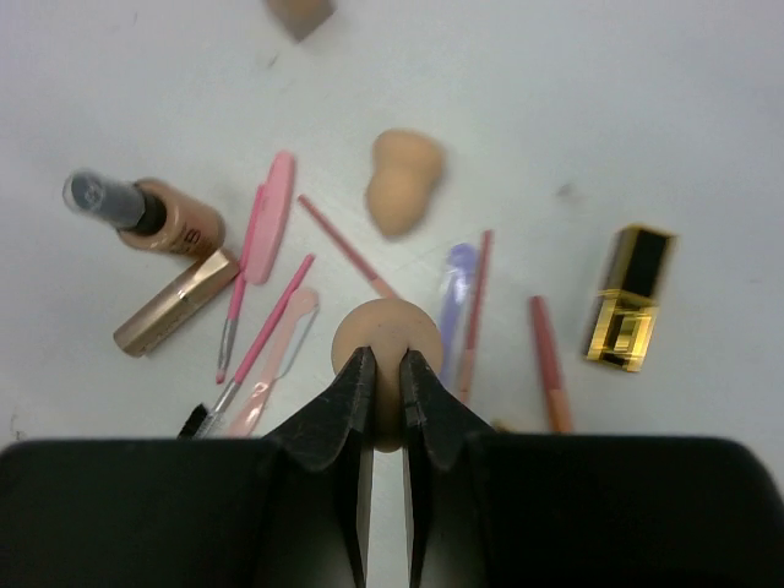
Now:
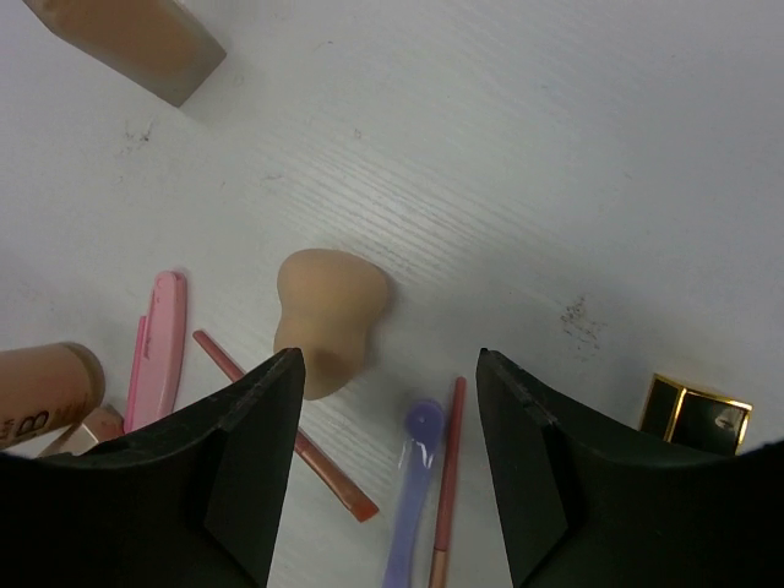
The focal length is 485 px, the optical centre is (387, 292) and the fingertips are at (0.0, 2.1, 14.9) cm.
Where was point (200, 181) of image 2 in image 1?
[309, 94]
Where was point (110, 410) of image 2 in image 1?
[227, 253]
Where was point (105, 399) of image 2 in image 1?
[224, 245]
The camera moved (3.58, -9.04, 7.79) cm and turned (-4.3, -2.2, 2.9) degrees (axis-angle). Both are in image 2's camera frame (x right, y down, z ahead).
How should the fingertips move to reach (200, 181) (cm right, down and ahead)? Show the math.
In image 1: (309, 94)
Lens distortion: small
With the camera's turn undone = (309, 94) rotated by (4.3, 2.2, -2.9) degrees = (315, 55)
Parallax in y = 55 - 181 = -126 px
Pixels from centre = 55 - 292 = -237 px
Depth = (focal length × move down - pixels from centre × move ahead) / parallax = (485 × (-9.04) - (-237) × 7.79) / (-126) = (-4384.4 - (-1846.23)) / (-126) = -2538.17 / (-126) = 20.1 cm
Right of the camera = (x - centre x) × depth / focal length = (200 - 387) × 20.1 / 485 = -7.7 cm
Down from the camera = (y - centre y) × depth / focal length = (181 - 292) × 20.1 / 485 = -4.6 cm
From the fingertips = (right, down, depth) - fingertips = (-7.7, -4.6, 20.1) - (0.0, 2.1, 14.9) = (-7.7, -6.7, 5.2) cm
If I closed now, would that point be between the fingertips? no
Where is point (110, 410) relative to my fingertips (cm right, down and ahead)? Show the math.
In image 1: (227, 253)
Lens distortion: small
With the camera's turn undone = (227, 253) rotated by (4.3, 2.2, -2.9) degrees = (244, 224)
Parallax in y = 224 - 410 = -186 px
Pixels from centre = 224 - 292 = -68 px
Depth = (focal length × move down - pixels from centre × move ahead) / parallax = (485 × (-9.04) - (-68) × 7.79) / (-186) = (-4384.4 - (-529.72)) / (-186) = -3854.68 / (-186) = 20.7 cm
Right of the camera ≈ -12.0 cm
Down from the camera ≈ 5.1 cm
From the fingertips = (right, down, depth) - fingertips = (-12.0, 5.1, 20.7) - (0.0, 2.1, 14.9) = (-12.0, 3.0, 5.8) cm
If I closed now, would that point be between the fingertips? no
